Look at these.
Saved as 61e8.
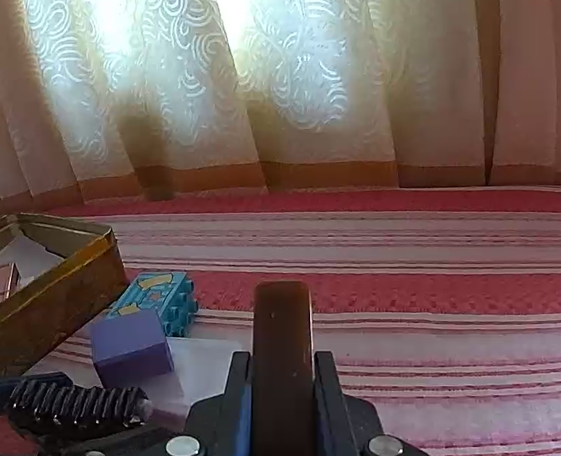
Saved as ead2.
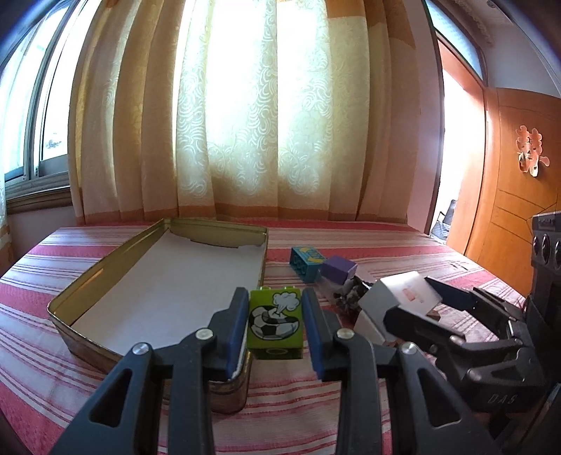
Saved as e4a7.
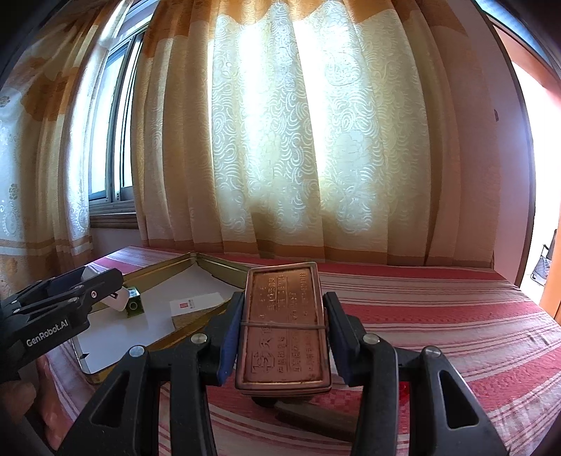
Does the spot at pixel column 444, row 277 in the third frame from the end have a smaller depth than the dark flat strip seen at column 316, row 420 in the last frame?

No

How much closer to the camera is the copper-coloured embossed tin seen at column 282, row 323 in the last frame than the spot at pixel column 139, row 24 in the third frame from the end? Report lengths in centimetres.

33.7 centimeters

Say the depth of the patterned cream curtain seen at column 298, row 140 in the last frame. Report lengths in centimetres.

About 41.3 centimeters

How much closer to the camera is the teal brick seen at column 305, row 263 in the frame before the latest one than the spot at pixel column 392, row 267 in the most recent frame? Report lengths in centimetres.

14.9 centimeters

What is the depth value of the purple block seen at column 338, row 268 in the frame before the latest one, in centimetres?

About 26.1 centimeters

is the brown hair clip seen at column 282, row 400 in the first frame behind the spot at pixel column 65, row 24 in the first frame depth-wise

No

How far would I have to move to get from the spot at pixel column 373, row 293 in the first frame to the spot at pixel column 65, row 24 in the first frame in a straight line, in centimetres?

About 44.5 centimeters

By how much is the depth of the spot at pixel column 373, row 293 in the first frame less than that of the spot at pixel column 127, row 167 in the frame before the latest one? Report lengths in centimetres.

10.7 centimeters

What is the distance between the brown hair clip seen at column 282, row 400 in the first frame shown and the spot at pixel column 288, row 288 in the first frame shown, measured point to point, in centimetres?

About 3.3 centimeters

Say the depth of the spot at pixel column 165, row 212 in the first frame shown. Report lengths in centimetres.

About 48.4 centimeters

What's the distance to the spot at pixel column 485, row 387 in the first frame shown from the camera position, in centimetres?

About 19.7 centimeters

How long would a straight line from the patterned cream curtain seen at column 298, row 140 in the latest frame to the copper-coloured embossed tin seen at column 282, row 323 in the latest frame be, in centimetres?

About 40.3 centimeters

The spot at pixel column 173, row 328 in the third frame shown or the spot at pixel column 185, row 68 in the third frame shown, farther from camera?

The spot at pixel column 185, row 68 in the third frame shown

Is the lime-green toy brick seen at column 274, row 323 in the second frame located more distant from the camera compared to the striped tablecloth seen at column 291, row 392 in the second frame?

No

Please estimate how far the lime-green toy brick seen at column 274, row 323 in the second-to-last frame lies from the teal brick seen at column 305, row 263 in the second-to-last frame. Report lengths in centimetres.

About 20.2 centimeters

